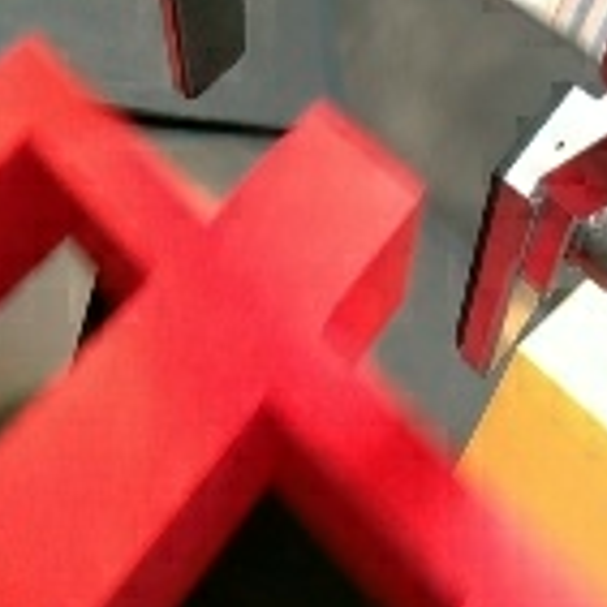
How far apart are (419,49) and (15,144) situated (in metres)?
0.477

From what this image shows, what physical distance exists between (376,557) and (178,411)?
4.0cm

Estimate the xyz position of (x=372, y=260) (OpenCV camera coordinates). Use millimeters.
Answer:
(14, -6, 135)

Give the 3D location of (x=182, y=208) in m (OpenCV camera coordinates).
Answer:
(-0.025, -0.015, 0.139)

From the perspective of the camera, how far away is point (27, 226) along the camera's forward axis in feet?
0.519

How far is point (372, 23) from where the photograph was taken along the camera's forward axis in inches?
23.38

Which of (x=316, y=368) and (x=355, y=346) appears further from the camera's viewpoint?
(x=355, y=346)

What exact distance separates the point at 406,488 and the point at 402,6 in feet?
1.701

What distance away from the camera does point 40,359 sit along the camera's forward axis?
0.676 ft

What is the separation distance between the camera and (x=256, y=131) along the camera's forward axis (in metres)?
0.488

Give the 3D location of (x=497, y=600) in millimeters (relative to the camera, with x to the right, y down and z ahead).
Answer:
(31, 35, 105)

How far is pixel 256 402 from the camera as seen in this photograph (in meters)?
0.120

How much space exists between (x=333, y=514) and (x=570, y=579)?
4.1 centimetres

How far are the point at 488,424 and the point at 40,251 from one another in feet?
0.555

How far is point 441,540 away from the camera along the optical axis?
10.9 centimetres

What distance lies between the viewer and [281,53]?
0.525 metres

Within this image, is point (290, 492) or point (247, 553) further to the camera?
point (247, 553)

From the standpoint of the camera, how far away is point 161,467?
0.377 feet

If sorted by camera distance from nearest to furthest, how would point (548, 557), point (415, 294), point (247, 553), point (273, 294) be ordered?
point (548, 557) < point (273, 294) < point (247, 553) < point (415, 294)

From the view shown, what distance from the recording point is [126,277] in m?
0.146

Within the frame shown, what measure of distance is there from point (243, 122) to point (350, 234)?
34.4cm

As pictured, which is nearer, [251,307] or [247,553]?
[251,307]

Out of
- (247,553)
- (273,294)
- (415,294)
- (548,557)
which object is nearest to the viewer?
(548,557)
